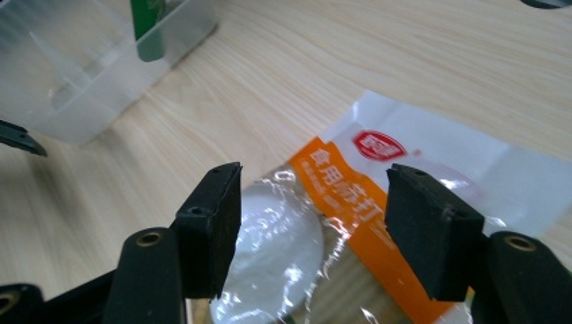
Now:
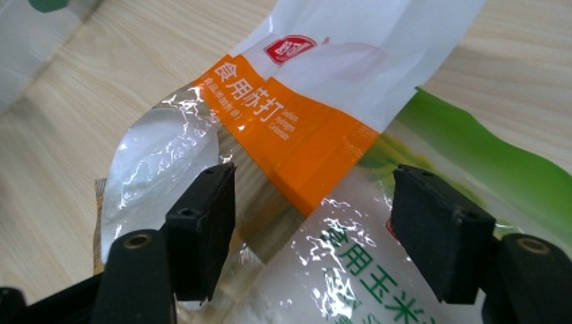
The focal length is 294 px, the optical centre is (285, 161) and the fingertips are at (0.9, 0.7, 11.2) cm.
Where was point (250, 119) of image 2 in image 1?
[349, 214]
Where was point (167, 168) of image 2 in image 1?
[269, 241]
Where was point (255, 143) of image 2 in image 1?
[359, 242]
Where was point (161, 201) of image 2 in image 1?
[271, 278]
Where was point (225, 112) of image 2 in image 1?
[318, 196]
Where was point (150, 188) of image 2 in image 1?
[254, 259]
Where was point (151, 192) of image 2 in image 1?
[258, 265]
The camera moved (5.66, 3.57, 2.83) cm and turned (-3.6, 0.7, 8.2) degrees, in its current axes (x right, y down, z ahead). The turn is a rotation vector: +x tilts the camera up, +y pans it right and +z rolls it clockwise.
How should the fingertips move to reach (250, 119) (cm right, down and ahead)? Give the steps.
Same point in image 1: (349, 214)
Lens distortion: small
With the camera's turn undone = (349, 214) rotated by (3.6, -0.7, -8.2) degrees = (350, 186)
Disparity in x = 350 - 250 = 100 px
Pixels from centre = 350 - 285 = 65 px
Depth = (focal length * move right - pixels from centre * move ahead) / disparity = (294 * 5.66 - 65 * 2.83) / 100 = (1664.04 - 183.95) / 100 = 1480.09 / 100 = 14.8 cm
Right of the camera = (x - centre x) * depth / focal length = (250 - 285) * 14.8 / 294 = -1.8 cm
Down from the camera = (y - centre y) * depth / focal length = (119 - 161) * 14.8 / 294 = -2.1 cm
From the fingertips = (right, down, depth) - fingertips = (-1.8, -2.1, 14.8) - (0.9, 0.7, 11.2) = (-2.7, -2.8, 3.6) cm
Is that point where the fingertips would close? no
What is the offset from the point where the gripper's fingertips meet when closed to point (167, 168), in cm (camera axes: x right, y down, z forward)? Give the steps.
Same point in image 1: (269, 241)
Lens distortion: small
With the camera's turn undone = (269, 241) rotated by (3.6, -0.7, -8.2) degrees = (276, 223)
Disparity in x = 276 - 167 = 109 px
Pixels from centre = 276 - 285 = -9 px
Depth = (focal length * move right - pixels from centre * move ahead) / disparity = (294 * 5.66 - (-9) * 2.83) / 109 = (1664.04 - (-25.47)) / 109 = 1689.51 / 109 = 15.5 cm
Right of the camera = (x - centre x) * depth / focal length = (167 - 285) * 15.5 / 294 = -6.2 cm
Down from the camera = (y - centre y) * depth / focal length = (168 - 161) * 15.5 / 294 = 0.4 cm
From the fingertips = (right, down, depth) - fingertips = (-6.2, 0.4, 15.5) - (0.9, 0.7, 11.2) = (-7.1, -0.3, 4.3) cm
Is that point where the fingertips would close? no
